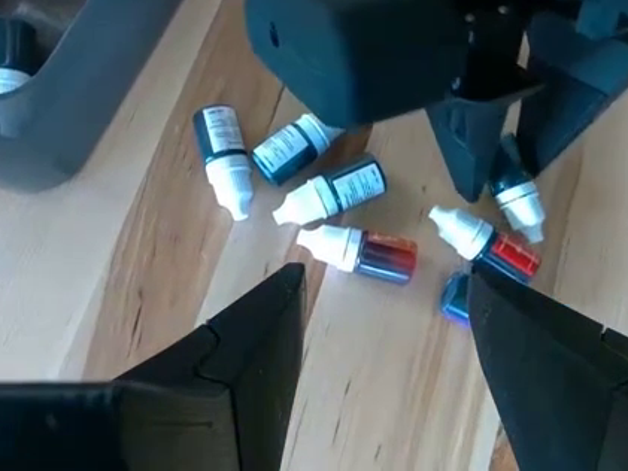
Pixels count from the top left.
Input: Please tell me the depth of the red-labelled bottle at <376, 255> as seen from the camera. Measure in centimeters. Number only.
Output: 19.2
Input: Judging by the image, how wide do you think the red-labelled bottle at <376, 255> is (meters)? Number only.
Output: 0.017
